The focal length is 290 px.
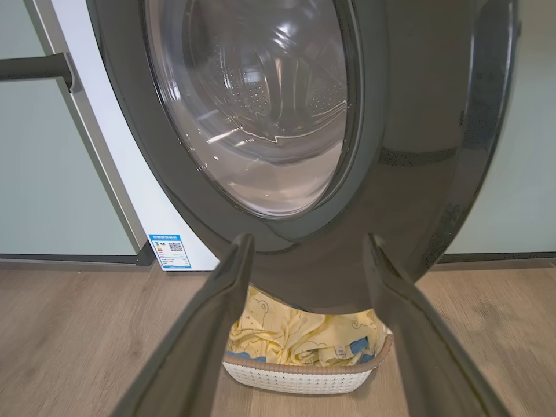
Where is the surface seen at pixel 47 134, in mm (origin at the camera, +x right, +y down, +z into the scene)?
(-388, -126, 507)

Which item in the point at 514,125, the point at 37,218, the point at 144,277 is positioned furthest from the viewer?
the point at 144,277

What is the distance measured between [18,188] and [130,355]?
0.392 metres

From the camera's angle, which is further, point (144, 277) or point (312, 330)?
point (144, 277)

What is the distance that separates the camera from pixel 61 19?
0.389 m

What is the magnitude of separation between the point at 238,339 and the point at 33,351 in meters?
0.446

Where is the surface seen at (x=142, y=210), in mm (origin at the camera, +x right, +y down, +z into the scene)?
(-268, 4, 603)

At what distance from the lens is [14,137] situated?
1.693 feet

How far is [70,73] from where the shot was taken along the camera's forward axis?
1.455ft

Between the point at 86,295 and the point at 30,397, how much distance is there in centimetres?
23.0

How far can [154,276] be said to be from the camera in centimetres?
75.6

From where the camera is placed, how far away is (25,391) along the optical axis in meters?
0.560

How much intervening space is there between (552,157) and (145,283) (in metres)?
0.915

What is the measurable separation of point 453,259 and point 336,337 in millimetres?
381

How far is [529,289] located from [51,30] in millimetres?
1052

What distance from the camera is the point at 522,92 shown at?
390 mm

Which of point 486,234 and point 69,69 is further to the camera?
point 486,234

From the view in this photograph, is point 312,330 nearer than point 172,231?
Yes

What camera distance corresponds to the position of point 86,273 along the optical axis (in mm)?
791

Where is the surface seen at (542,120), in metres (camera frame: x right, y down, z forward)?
(0.439, -0.146, 0.412)

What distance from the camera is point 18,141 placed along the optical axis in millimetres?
521

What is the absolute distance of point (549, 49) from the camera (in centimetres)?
34.7

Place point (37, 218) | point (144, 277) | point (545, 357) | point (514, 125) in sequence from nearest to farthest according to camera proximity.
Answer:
point (514, 125) < point (545, 357) < point (37, 218) < point (144, 277)
